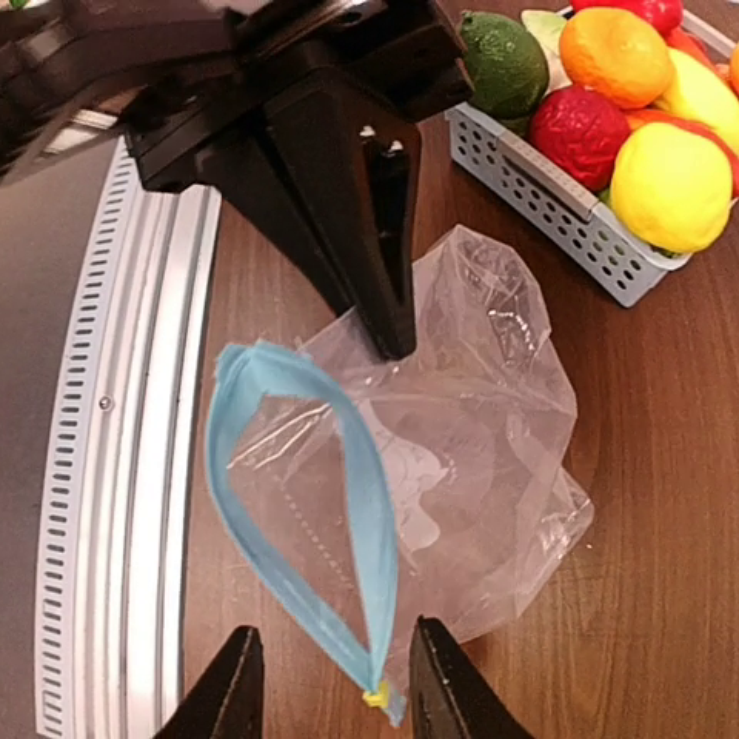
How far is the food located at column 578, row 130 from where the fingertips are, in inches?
The fingertips are 12.4 inches from the food located at column 578, row 130.
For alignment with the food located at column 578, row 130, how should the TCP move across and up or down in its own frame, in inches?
The sideways and vertical offset from the gripper's axis to the food located at column 578, row 130 is 6.1 inches right and 4.3 inches up.
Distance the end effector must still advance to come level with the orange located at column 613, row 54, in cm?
That'd be 26.7 centimeters.
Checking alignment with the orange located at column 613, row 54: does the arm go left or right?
Pretty sure it's right.
